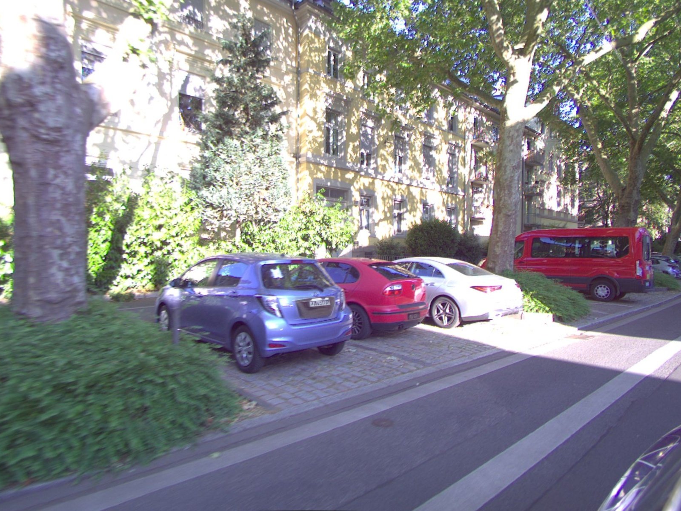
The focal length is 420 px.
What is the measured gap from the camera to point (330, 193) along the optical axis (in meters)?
23.1

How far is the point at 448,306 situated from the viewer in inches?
352

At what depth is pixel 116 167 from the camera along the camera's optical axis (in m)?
14.4

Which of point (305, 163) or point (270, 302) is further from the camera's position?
point (305, 163)

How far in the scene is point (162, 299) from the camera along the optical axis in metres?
7.12

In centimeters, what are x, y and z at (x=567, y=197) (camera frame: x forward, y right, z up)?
(4893, 2519, 623)

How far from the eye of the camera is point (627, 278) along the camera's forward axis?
14.5m

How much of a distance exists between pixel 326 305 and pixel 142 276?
802 centimetres

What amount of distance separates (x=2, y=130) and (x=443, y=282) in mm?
7694

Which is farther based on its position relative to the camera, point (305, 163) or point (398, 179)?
point (398, 179)

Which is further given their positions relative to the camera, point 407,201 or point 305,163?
point 407,201

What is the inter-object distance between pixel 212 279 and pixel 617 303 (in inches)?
510

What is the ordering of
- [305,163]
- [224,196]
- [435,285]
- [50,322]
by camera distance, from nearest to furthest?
[50,322] → [435,285] → [224,196] → [305,163]

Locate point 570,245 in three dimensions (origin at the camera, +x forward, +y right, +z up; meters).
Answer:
(15.70, 8.17, 0.33)

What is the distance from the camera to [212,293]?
235 inches

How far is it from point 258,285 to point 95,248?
730 centimetres

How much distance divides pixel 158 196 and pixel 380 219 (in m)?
14.8

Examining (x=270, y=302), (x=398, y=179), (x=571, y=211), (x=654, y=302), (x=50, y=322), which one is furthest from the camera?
(x=571, y=211)

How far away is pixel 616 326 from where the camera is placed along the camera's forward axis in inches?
385

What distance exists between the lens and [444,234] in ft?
75.3

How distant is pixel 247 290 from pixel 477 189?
3157 cm

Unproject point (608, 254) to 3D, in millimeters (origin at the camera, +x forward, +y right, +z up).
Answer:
(14824, 8924, 39)

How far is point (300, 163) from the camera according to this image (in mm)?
20147
